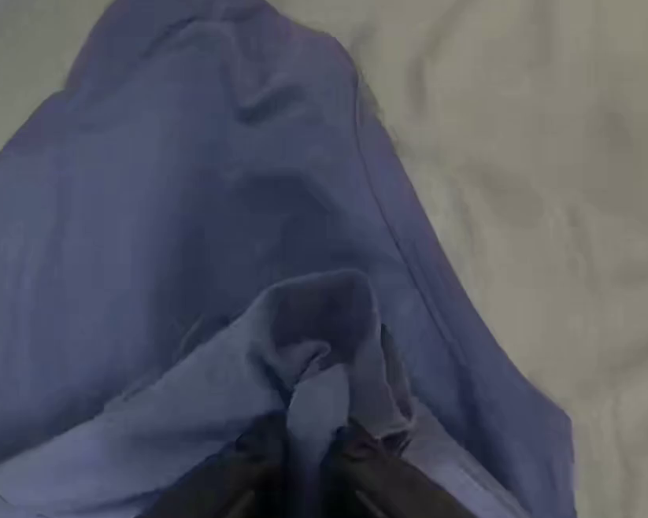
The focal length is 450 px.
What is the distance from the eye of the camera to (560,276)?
0.174 metres

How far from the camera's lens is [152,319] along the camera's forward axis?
8.61 inches

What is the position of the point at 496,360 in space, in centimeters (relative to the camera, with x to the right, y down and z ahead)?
(6.9, 4.1, 16.8)

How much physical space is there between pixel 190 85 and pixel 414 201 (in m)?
0.164

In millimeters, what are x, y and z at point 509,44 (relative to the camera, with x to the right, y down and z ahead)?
(104, -117, 216)

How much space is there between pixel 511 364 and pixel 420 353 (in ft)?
0.124

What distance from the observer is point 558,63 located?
0.203 meters

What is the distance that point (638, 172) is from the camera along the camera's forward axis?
0.569 feet

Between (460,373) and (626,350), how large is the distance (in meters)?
0.071

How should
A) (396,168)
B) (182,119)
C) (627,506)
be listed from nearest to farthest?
(627,506) → (396,168) → (182,119)

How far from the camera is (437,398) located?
0.561ft

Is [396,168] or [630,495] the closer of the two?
[630,495]

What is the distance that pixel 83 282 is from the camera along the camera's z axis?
244 mm

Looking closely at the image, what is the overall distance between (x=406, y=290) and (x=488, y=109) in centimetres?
10.3

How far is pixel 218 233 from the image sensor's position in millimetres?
225

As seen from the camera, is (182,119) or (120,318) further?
(182,119)

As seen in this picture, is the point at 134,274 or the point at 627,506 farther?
the point at 134,274

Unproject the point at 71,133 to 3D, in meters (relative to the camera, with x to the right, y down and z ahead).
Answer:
(-0.192, -0.095, 0.296)

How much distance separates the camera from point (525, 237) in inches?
7.22

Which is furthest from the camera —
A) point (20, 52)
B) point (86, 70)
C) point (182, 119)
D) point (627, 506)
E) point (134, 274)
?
point (20, 52)

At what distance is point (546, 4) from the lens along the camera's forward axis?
217 millimetres

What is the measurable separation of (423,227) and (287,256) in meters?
0.064

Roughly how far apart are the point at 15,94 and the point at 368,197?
43.5cm
